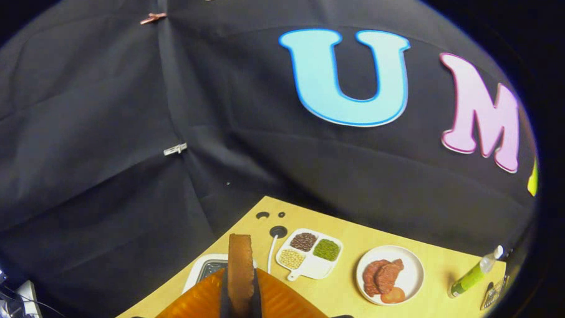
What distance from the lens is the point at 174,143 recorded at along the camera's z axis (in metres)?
0.816

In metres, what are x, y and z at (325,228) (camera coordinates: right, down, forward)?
(0.141, 0.242, 0.599)

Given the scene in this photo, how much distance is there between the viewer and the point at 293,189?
747mm

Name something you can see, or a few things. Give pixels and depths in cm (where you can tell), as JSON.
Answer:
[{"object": "white divided tray", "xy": [310, 253], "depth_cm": 48.5}, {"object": "white toaster", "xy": [207, 269], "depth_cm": 29.7}, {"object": "white plate", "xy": [391, 275], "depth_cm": 37.6}, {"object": "green bottle", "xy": [472, 277]}]

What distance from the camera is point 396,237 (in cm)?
53.8

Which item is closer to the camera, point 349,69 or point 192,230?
point 349,69

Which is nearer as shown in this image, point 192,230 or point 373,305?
point 373,305

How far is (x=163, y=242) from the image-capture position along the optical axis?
75.3 cm

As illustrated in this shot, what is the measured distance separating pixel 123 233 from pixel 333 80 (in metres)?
0.974

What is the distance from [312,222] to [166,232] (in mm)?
663

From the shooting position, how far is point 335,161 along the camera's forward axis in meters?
0.608

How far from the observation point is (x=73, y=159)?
0.428 metres

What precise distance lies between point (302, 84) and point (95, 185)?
2.629 ft

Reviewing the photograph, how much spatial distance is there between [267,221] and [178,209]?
476 mm

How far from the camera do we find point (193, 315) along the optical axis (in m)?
0.061

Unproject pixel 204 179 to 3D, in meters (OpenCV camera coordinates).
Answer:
(-0.366, 0.105, 0.916)

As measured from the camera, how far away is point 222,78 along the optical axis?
0.666 meters

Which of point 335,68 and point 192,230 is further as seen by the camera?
point 192,230
